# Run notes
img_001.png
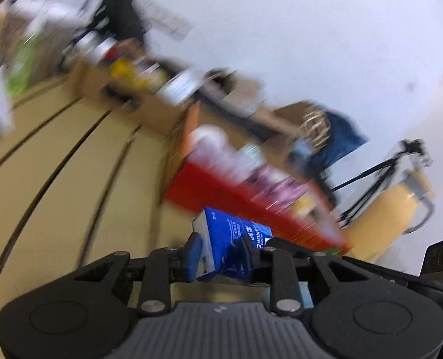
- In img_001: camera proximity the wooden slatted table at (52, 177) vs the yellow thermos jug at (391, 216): The wooden slatted table
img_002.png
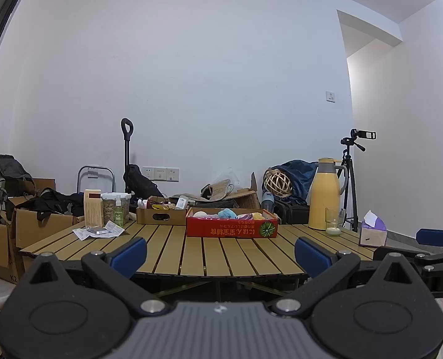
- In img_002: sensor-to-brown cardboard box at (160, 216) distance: 37.0 inches
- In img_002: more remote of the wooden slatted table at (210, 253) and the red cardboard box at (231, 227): The red cardboard box
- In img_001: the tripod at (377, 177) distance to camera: 41.4 inches
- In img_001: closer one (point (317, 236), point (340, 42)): Point (317, 236)
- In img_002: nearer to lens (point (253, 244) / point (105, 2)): Point (253, 244)
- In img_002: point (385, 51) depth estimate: 83.0 inches
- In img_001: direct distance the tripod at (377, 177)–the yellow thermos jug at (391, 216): 27.4 inches
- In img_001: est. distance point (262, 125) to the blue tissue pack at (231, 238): 18.1 inches
